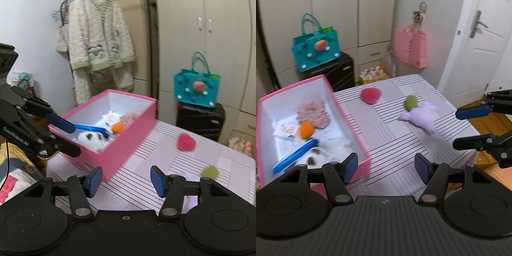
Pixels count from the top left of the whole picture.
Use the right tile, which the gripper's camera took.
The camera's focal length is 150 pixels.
> Of the black suitcase @ 336,72 and the striped table @ 402,149, which has the smaller depth?
The striped table
> Which lies at the greater depth: the red plush heart @ 370,95 or the floral cloth @ 313,113?
The red plush heart
> Say how far the blue pack @ 294,155 is from the green soft ball @ 411,103.
0.35 meters
